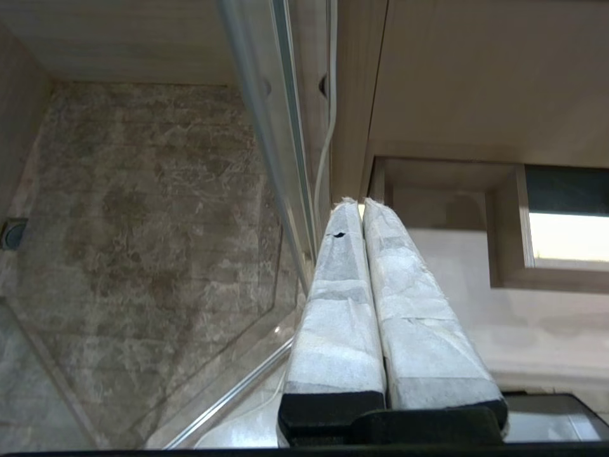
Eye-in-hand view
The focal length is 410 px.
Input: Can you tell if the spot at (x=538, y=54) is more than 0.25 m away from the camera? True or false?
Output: true
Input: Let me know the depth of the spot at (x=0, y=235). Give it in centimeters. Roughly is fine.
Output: It's about 102 cm away.
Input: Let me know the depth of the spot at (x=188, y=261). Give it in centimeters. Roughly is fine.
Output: Somewhere near 99 cm.
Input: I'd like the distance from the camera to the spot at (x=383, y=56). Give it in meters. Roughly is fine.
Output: I'd say 0.46 m.
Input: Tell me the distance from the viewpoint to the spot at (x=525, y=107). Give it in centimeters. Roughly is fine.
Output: Looks like 52 cm.
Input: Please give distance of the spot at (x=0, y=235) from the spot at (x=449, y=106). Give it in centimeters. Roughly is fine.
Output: Looks like 105 cm.
